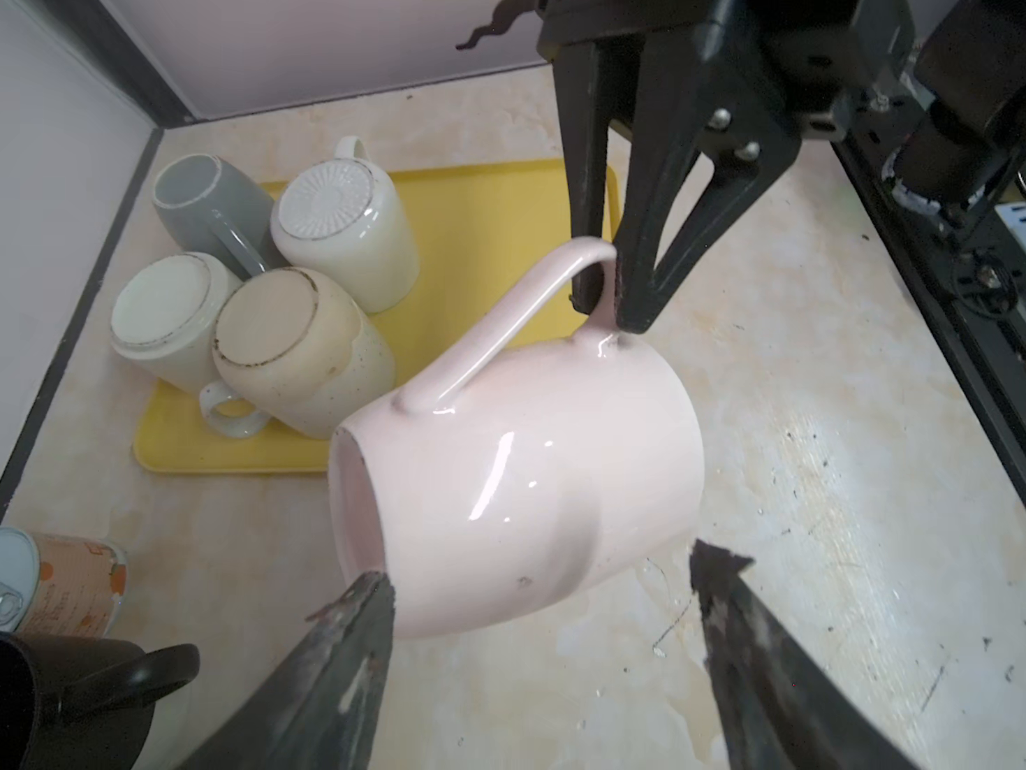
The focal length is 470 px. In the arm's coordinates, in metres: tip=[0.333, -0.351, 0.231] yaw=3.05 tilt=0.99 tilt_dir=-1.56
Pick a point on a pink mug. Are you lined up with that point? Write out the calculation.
Pink mug: pixel (517, 471)
Where the gripper would land if lowered vertically: (561, 605)
Offset right in the image ≈ -0.008 m
Offset up in the image ≈ 0.028 m
Image right, in the arm's axes = (cos(yaw), sin(yaw)) = (cos(3.05), sin(3.05)) = (-0.996, 0.091)
Image up, in the arm's axes = (-sin(yaw), cos(yaw)) = (-0.091, -0.996)
Move = offset right * image right + offset up * image up = -0.008 * (-0.996, 0.091) + 0.028 * (-0.091, -0.996) = (0.005, -0.029) m
New position = tip + move = (0.333, -0.351) + (0.005, -0.029) = (0.338, -0.380) m
Length of the move = sqrt(0.005^2 + (-0.029)^2) = 0.029 m
Lined up (within 0.02 m)? 0.029 >= 0.02, so no
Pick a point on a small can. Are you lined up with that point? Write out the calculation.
Small can: pixel (19, 582)
Where the gripper would land if lowered vertically: (561, 605)
Offset right in the image ≈ -0.324 m
Offset up in the image ≈ 0.016 m
Image right, in the arm's axes = (cos(yaw), sin(yaw)) = (cos(3.05), sin(3.05)) = (-0.996, 0.091)
Image up, in the arm's axes = (-sin(yaw), cos(yaw)) = (-0.091, -0.996)
Move = offset right * image right + offset up * image up = -0.324 * (-0.996, 0.091) + 0.016 * (-0.091, -0.996) = (0.321, -0.045) m
New position = tip + move = (0.333, -0.351) + (0.321, -0.045) = (0.654, -0.396) m
Length of the move = sqrt(0.321^2 + (-0.045)^2) = 0.324 m
Lined up (within 0.02 m)? 0.324 >= 0.02, so no
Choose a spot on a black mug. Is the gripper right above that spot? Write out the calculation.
Black mug: pixel (5, 701)
Where the gripper would land if lowered vertically: (561, 605)
Offset right in the image ≈ -0.295 m
Offset up in the image ≈ -0.034 m
Image right, in the arm's axes = (cos(yaw), sin(yaw)) = (cos(3.05), sin(3.05)) = (-0.996, 0.091)
Image up, in the arm's axes = (-sin(yaw), cos(yaw)) = (-0.091, -0.996)
Move = offset right * image right + offset up * image up = -0.295 * (-0.996, 0.091) + (-0.034) * (-0.091, -0.996) = (0.297, 0.007) m
New position = tip + move = (0.333, -0.351) + (0.297, 0.007) = (0.630, -0.344) m
Length of the move = sqrt(0.297^2 + 0.007^2) = 0.297 m
Lined up (within 0.02 m)? 0.297 >= 0.02, so no
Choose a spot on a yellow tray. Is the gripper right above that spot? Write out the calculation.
Yellow tray: pixel (489, 212)
Where the gripper would land if lowered vertically: (561, 605)
Offset right in the image ≈ -0.077 m
Offset up in the image ≈ 0.301 m
Image right, in the arm's axes = (cos(yaw), sin(yaw)) = (cos(3.05), sin(3.05)) = (-0.996, 0.091)
Image up, in the arm's axes = (-sin(yaw), cos(yaw)) = (-0.091, -0.996)
Move = offset right * image right + offset up * image up = -0.077 * (-0.996, 0.091) + 0.301 * (-0.091, -0.996) = (0.049, -0.307) m
New position = tip + move = (0.333, -0.351) + (0.049, -0.307) = (0.382, -0.658) m
Length of the move = sqrt(0.049^2 + (-0.307)^2) = 0.311 m
Lined up (within 0.02 m)? 0.311 >= 0.02, so no
